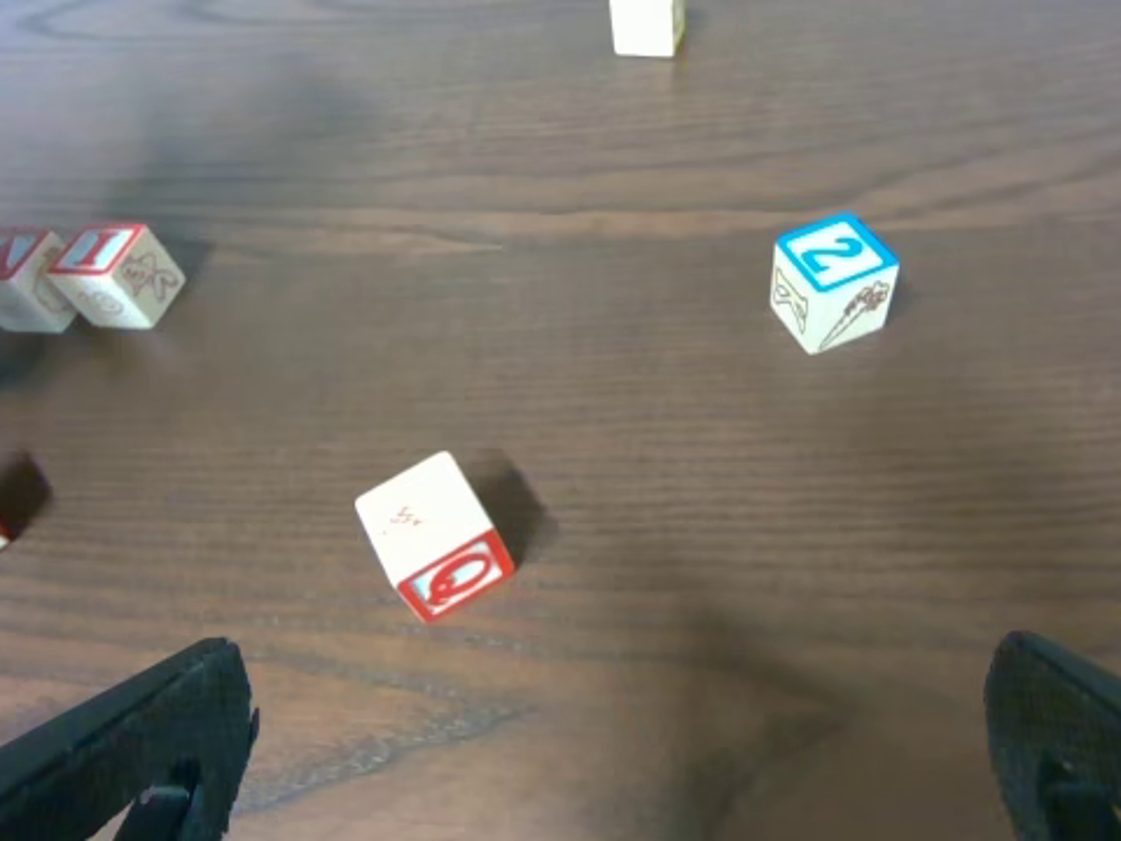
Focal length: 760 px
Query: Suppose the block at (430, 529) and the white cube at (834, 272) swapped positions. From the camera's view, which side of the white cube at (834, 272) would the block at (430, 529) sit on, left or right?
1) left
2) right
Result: 2)
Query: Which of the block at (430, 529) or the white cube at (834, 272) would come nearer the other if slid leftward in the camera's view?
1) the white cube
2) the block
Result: 1)
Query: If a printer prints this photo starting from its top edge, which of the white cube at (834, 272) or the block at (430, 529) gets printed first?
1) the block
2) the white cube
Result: 2)
